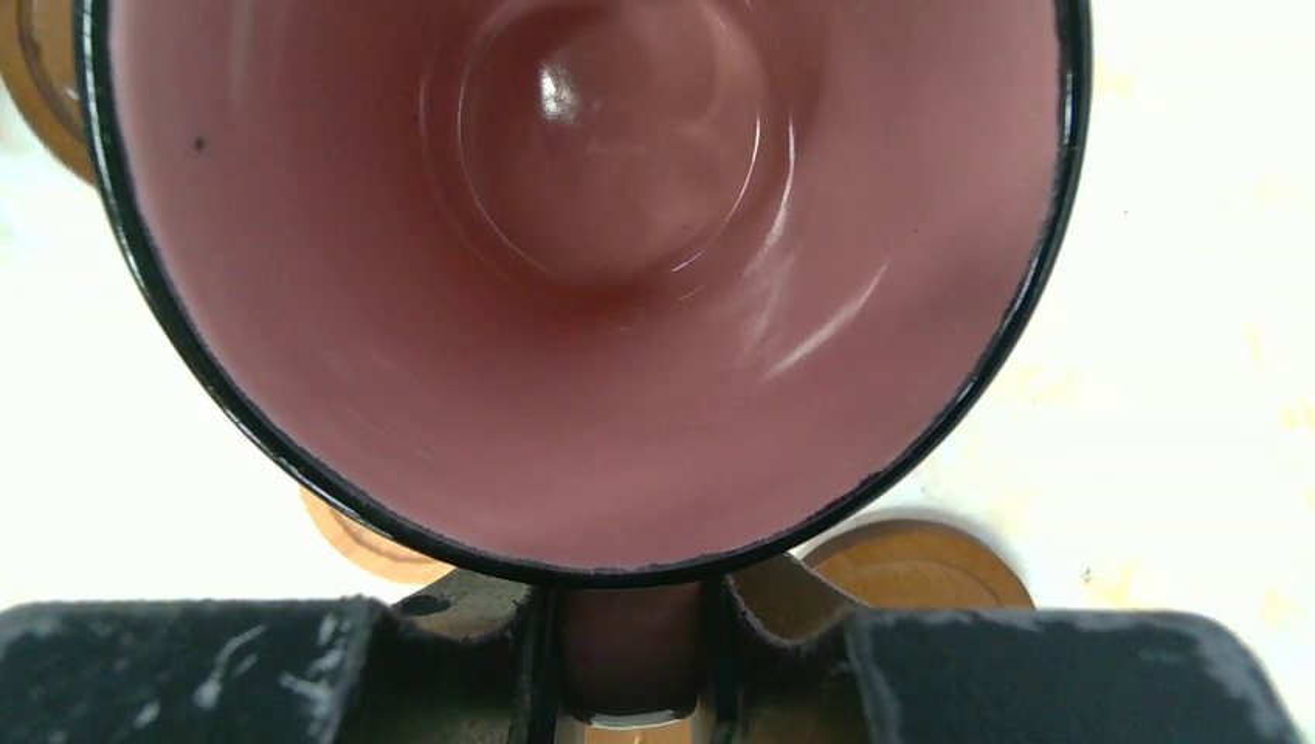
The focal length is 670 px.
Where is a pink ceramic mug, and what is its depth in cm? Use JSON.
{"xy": [591, 259], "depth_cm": 14.3}
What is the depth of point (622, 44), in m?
0.14
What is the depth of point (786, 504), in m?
0.08
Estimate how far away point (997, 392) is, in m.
0.25
